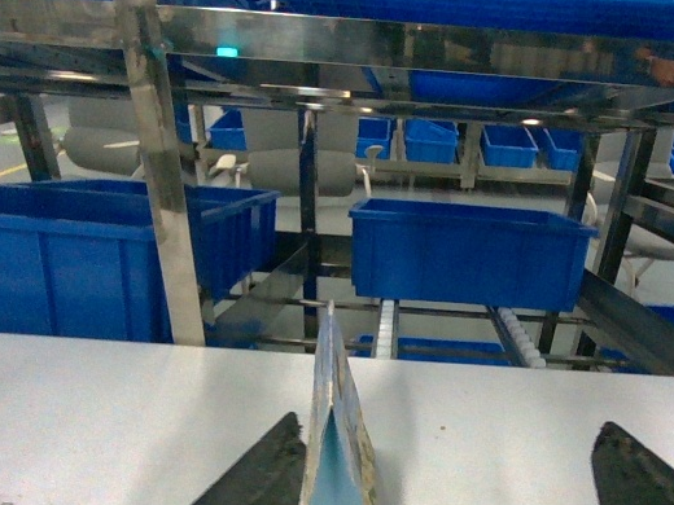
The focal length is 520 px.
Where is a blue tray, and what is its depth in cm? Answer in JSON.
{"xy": [419, 250], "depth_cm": 98.2}
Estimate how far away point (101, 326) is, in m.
0.67
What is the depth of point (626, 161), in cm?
112.1
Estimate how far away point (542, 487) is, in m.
0.45
